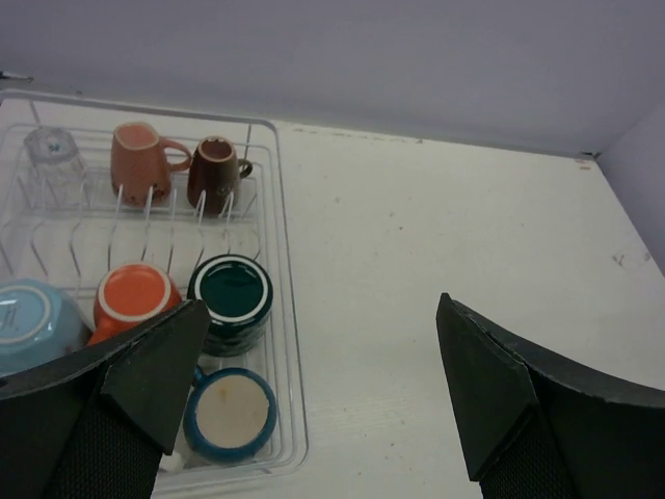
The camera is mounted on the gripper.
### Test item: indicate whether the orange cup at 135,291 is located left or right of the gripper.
left

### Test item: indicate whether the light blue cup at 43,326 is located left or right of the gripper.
left

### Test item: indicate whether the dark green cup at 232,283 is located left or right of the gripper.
left

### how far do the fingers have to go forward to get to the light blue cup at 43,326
8.0 centimetres

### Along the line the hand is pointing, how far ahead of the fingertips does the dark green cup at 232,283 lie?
16.1 centimetres

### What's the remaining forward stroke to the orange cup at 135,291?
12.5 centimetres

